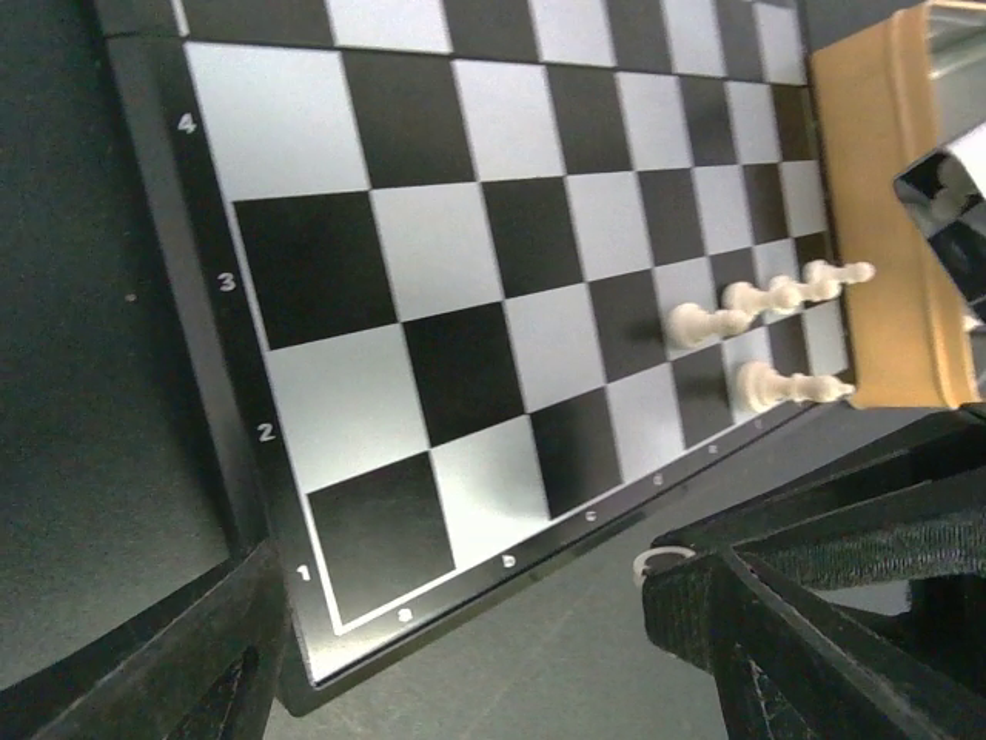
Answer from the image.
Give the fingertip-relative position of the chessboard near x=453, y=207, gripper frame. Answer: left: 0.013 meters, up: 0.043 meters, forward: 0.083 meters
lateral offset of the white pawn near x=764, y=389 from the gripper fingers? Answer: right: 0.094 meters
Is the white pawn near x=764, y=389 beyond where the jaws end up after a 0.05 meters advance along their pointing direction? Answer: yep
